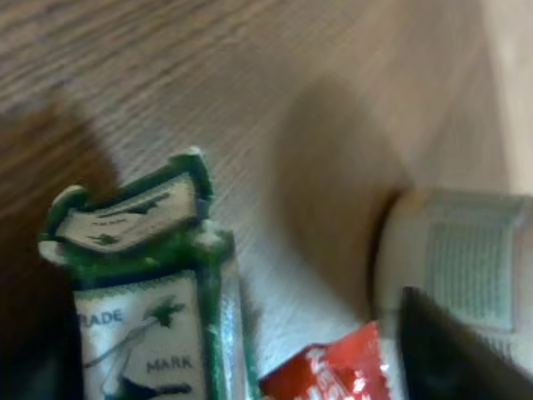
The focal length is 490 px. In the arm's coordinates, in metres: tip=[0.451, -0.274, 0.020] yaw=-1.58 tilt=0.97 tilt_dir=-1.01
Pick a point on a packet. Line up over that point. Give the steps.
Packet: pixel (138, 244)
Where the gripper would land: (161, 283)
Error right in the image ≈ -0.032 m
Error up in the image ≈ 0.019 m
Image right, in the arm's axes = (cos(yaw), sin(yaw)) = (cos(-1.58), sin(-1.58)) = (-0.009, -1.000)
Image up, in the arm's axes = (-sin(yaw), cos(yaw)) = (1.000, -0.009)
Move = error right × image right + error up × image up = -0.032 × (-0.009, -1.000) + 0.019 × (1.000, -0.009) = (0.019, 0.032) m
New position = tip + move = (0.451, -0.274) + (0.019, 0.032) = (0.470, -0.242) m
Length of the move = √(0.019² + 0.032²) = 0.037 m
Lined up before the move (within 0.02 m)? 0.037 ≥ 0.02, so no
